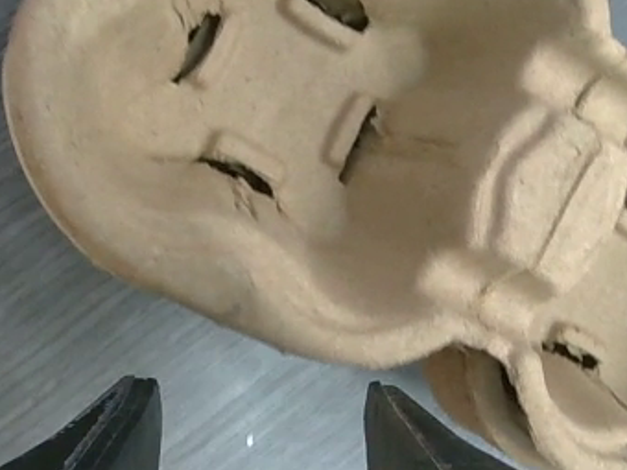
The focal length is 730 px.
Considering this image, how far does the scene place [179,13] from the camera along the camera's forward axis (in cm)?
14.9

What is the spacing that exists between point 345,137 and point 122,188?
0.068 meters

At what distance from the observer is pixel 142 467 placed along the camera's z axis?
0.408ft

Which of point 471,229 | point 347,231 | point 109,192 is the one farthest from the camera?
point 347,231

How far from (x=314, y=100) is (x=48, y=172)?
7.6 centimetres

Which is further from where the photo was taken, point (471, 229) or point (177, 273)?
point (471, 229)

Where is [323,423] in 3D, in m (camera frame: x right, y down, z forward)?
(0.003, 0.060, 0.226)

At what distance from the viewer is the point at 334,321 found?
0.138 m

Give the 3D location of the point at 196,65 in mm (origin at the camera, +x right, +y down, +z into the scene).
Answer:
(-27, -39, 169)

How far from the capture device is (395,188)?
171 millimetres

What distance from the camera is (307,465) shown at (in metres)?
0.225

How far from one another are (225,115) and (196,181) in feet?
0.083

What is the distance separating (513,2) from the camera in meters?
0.159

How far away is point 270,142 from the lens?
17.6cm

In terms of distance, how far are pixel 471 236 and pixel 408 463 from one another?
0.194 feet

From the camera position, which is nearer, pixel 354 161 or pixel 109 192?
pixel 109 192

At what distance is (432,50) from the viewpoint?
17.9cm

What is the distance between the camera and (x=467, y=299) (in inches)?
5.87

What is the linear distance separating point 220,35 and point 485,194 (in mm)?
69

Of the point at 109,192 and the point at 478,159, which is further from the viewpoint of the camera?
the point at 478,159

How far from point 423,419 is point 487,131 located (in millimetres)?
65

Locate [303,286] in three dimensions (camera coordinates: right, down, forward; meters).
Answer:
(-0.002, 0.010, 0.138)

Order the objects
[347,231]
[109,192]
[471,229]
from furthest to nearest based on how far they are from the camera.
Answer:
1. [347,231]
2. [471,229]
3. [109,192]
